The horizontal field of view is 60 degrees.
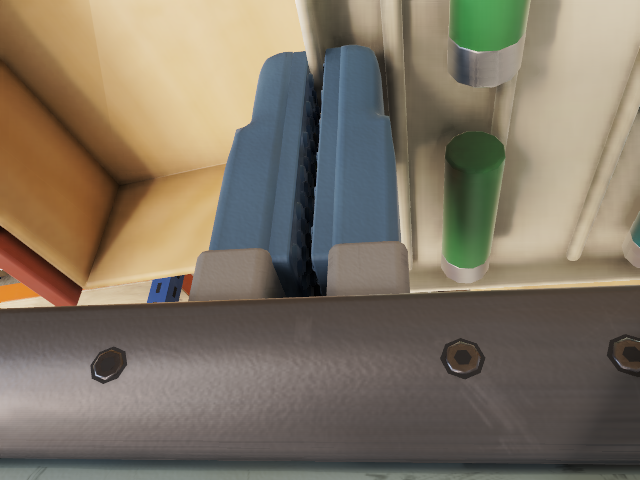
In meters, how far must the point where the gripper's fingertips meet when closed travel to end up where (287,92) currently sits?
0.024

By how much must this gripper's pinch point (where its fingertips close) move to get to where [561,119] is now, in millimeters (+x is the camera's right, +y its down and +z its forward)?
(55, 0, 4)

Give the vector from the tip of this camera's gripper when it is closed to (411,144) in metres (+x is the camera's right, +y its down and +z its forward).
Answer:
(0.021, 0.004, 0.012)

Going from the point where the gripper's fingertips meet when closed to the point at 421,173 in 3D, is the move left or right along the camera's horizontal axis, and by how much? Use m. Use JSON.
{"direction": "right", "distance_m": 0.025}

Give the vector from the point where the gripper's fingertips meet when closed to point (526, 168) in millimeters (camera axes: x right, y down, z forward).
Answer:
(52, 10, 18)

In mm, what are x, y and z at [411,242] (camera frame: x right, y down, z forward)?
(28, 1, 170)

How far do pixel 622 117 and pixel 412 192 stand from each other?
5.4 cm

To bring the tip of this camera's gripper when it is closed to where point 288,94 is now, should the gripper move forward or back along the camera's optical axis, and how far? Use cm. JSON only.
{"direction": "back", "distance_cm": 2.3}

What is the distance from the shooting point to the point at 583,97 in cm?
12.6

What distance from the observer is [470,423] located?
5.8 cm

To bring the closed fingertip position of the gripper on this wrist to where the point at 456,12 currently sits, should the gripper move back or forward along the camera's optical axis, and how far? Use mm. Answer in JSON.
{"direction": "back", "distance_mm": 31}

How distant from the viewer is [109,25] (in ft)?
1.059

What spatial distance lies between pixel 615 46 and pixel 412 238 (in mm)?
77

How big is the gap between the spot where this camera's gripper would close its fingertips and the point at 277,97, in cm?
2.6

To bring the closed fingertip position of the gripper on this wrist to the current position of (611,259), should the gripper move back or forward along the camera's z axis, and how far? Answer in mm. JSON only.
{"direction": "forward", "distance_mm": 46}

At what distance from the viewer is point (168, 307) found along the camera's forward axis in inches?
2.87

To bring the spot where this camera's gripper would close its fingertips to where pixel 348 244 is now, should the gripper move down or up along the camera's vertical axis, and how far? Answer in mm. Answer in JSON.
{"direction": "down", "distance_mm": 29}

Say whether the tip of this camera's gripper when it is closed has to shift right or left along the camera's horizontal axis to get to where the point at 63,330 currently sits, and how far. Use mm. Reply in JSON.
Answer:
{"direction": "left", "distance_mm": 37}

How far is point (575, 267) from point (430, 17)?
0.101 metres

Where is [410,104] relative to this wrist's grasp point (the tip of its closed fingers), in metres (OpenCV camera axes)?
(0.019, -0.003, 0.001)
